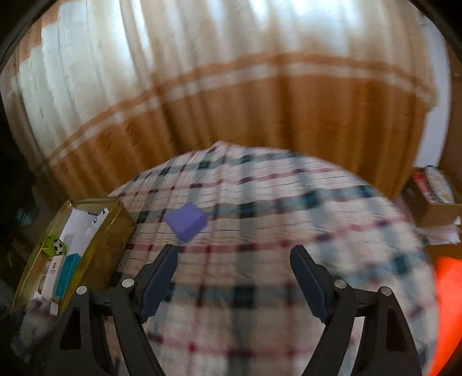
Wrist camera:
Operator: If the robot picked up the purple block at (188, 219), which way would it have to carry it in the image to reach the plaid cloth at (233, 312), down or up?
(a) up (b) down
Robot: b
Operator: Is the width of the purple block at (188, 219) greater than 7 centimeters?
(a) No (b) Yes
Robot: a
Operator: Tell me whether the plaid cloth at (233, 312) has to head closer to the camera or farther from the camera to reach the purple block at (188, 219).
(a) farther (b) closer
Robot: a
